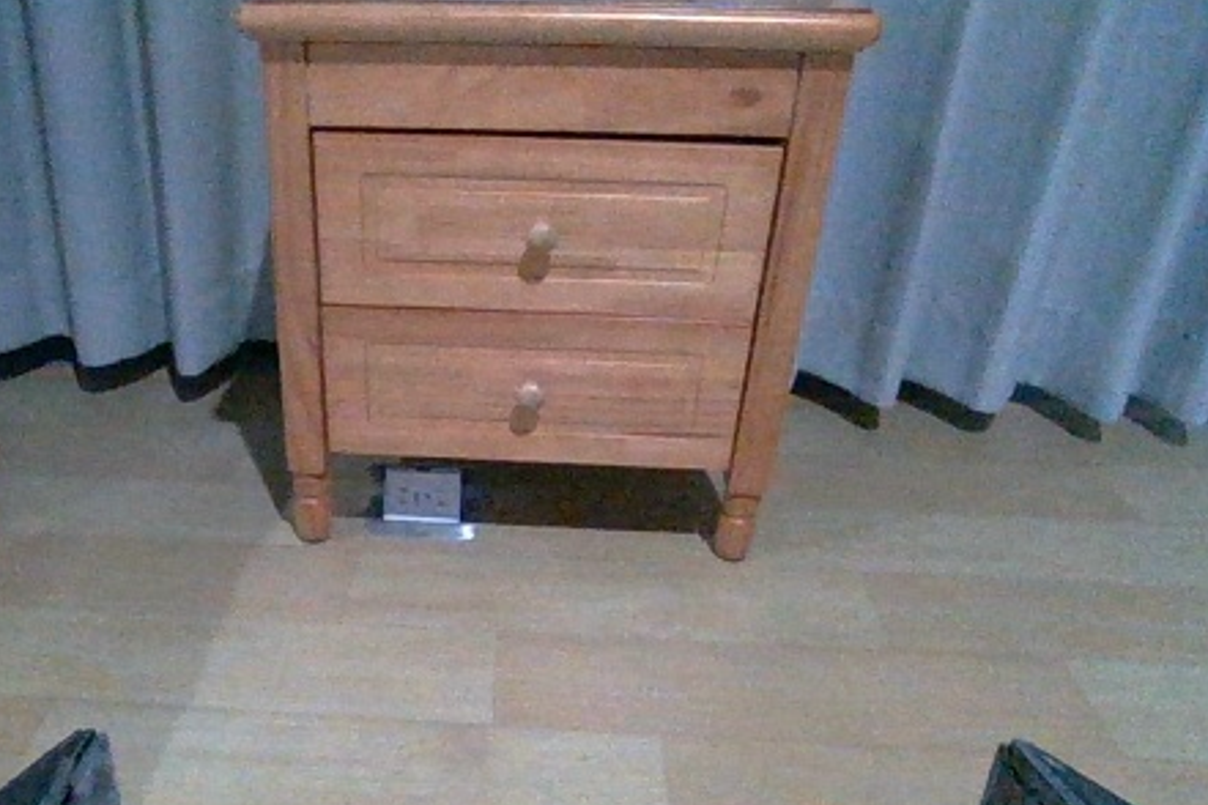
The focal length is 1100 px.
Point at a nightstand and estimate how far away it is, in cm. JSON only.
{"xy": [549, 184], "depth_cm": 86.3}
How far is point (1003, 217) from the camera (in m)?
1.142
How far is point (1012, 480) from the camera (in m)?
1.207
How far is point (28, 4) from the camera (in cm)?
106.0
